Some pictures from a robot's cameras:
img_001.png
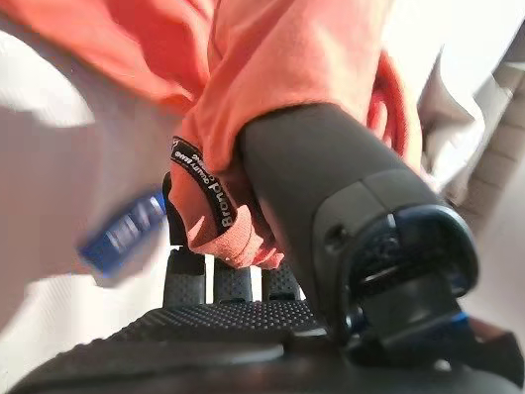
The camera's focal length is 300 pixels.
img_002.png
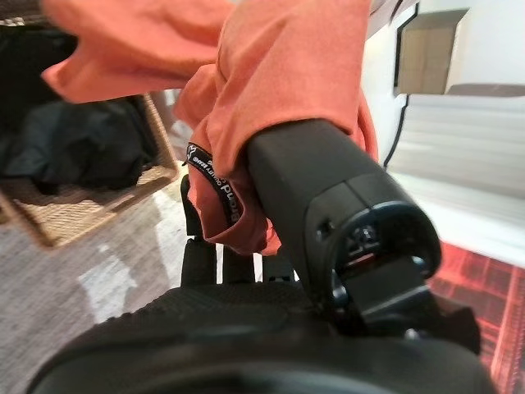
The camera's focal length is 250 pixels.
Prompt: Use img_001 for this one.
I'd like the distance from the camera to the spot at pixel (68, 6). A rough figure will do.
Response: about 7 inches

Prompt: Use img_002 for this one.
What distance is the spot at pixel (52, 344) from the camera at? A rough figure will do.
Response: about 29 inches

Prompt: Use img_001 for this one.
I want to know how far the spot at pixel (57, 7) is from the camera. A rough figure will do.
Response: about 7 inches

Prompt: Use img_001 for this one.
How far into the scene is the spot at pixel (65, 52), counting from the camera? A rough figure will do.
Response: about 7 inches

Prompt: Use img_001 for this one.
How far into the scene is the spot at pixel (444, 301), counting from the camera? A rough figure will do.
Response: about 2 inches

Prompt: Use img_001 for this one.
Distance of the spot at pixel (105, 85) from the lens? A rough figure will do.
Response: about 8 inches

